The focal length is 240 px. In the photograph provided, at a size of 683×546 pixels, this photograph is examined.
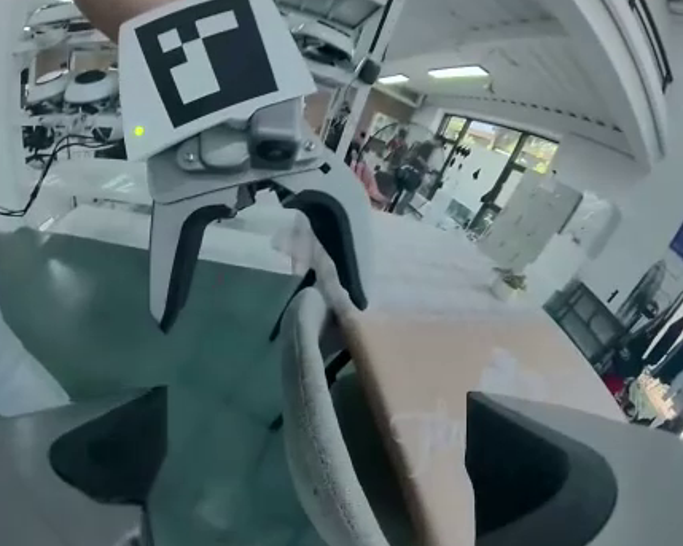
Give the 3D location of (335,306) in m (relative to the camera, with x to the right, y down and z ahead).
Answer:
(-0.008, 0.045, 0.325)

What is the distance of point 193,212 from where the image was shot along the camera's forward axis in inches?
5.11

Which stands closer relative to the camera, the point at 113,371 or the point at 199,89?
the point at 199,89

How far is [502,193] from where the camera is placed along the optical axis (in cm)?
411.7

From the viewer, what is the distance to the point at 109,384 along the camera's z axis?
2.061ft

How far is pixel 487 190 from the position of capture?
443.5 centimetres

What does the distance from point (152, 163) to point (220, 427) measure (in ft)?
3.175

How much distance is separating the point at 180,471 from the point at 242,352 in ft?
1.891

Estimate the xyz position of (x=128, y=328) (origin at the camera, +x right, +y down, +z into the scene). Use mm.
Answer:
(-976, 255, 842)

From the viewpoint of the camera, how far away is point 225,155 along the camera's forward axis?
0.412 feet

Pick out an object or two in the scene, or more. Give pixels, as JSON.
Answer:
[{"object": "backrest", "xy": [322, 436]}]

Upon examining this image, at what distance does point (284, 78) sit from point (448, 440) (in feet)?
1.084

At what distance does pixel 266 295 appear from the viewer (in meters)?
1.413

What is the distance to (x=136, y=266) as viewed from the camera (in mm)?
1127

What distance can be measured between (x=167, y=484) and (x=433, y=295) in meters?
0.973

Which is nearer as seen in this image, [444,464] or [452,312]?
[444,464]

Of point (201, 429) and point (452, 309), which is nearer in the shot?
point (452, 309)

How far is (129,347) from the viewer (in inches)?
30.85
